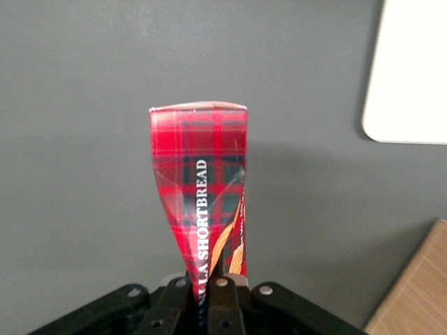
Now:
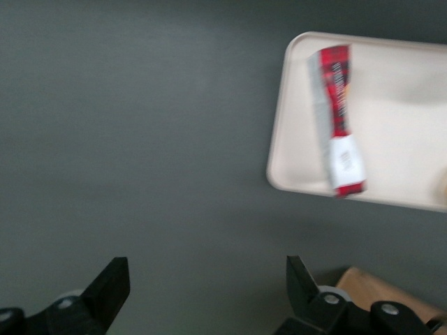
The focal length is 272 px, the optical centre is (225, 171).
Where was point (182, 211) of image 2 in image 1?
[266, 176]
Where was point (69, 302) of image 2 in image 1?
on the gripper
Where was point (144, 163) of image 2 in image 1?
hidden
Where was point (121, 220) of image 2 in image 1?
hidden
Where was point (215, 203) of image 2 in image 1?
[303, 163]
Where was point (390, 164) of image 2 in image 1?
out of view
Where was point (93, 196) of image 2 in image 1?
hidden
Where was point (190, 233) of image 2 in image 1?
[275, 200]
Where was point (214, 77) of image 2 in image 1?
[304, 14]
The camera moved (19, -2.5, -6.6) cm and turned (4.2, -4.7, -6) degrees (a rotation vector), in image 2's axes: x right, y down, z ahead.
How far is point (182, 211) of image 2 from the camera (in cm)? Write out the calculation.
In image 1: (266, 176)
Lens distortion: small
With the camera's turn undone = (266, 176) rotated by (-4.2, 4.7, 6) degrees = (288, 202)
Shift in x = 288 − 182 = 106 px
Pixels from centre = 288 − 225 = 63 px
Depth = (focal length × move right − pixels from centre × move ahead) ÷ shift = (272 × 19 − 63 × (-6.6)) ÷ 106 = (5168 − (-415.8)) ÷ 106 = 5583.8 ÷ 106 = 52.7 cm
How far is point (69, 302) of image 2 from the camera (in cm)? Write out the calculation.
In image 1: it moves with the camera, so can't triangulate
Estimated depth ≈ 10.4 cm
